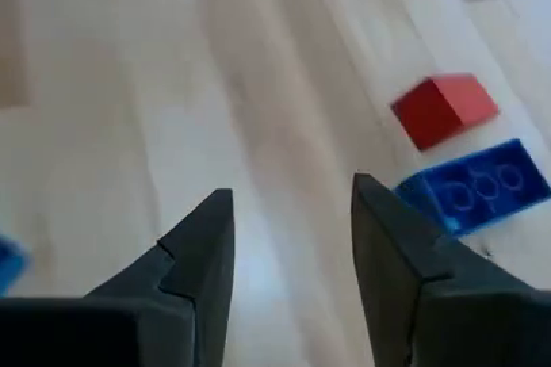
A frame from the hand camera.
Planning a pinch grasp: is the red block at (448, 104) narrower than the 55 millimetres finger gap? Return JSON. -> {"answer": true}
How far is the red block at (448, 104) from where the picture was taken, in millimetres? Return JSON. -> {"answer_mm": 210}
